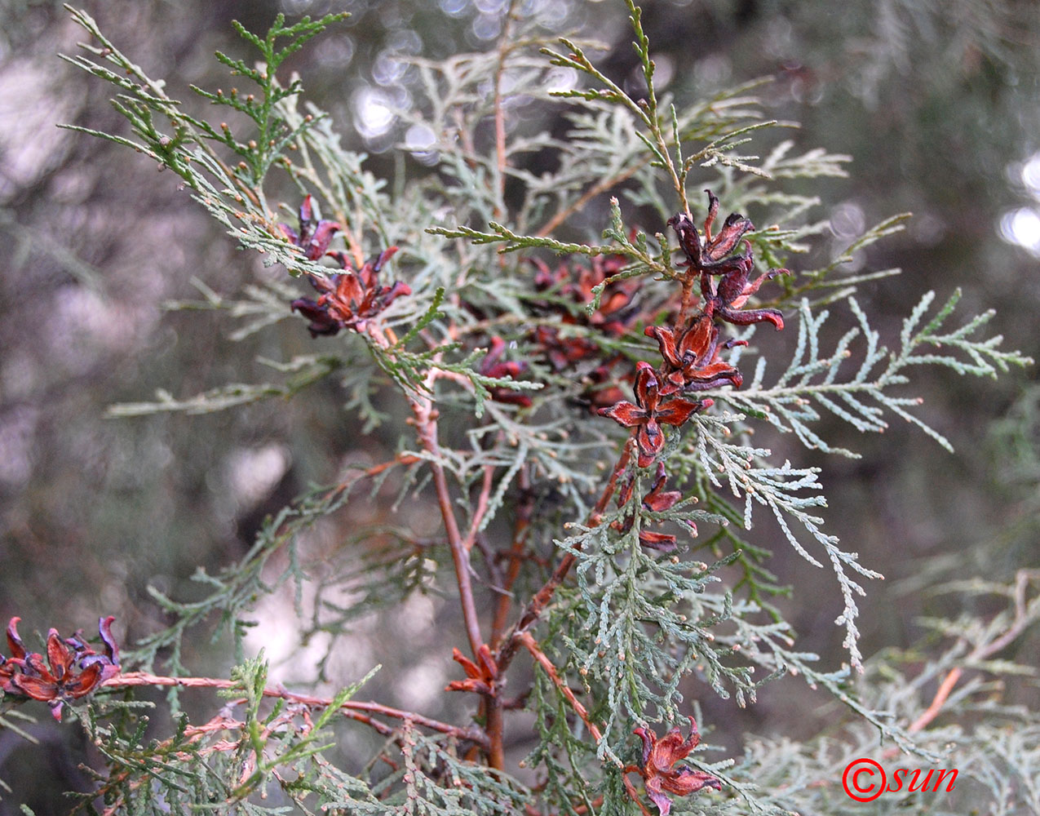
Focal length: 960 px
In this image, the depth of the spot at pixel 720,270 is roughly 7.3 inches.
The reddish-brown seed cone @ 651,414 has a depth from the camera of 7.5 inches.
The depth of the brown twig @ 446,511 is 9.3 inches.
A string stretched from the reddish-brown seed cone @ 651,414 to the brown twig @ 446,511 would measure 2.7 inches.
The image puts the reddish stem @ 303,699 at a depth of 8.1 inches.
The range from the camera to the spot at pixel 650,453 is 7.4 inches.
Measured from the camera, the spot at pixel 699,409 is 7.5 inches away.
